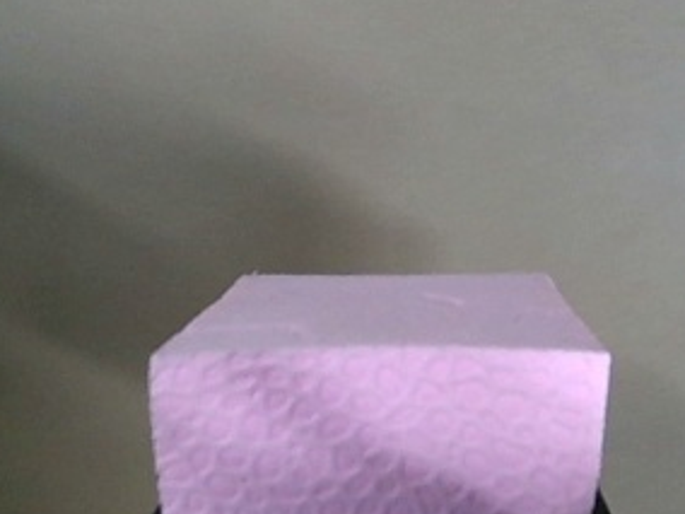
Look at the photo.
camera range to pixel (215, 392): 5.0 inches
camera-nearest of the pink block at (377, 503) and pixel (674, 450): the pink block at (377, 503)
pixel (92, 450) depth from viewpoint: 11.4 inches
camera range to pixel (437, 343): 5.0 inches
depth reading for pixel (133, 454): 11.4 inches
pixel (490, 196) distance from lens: 10.5 inches
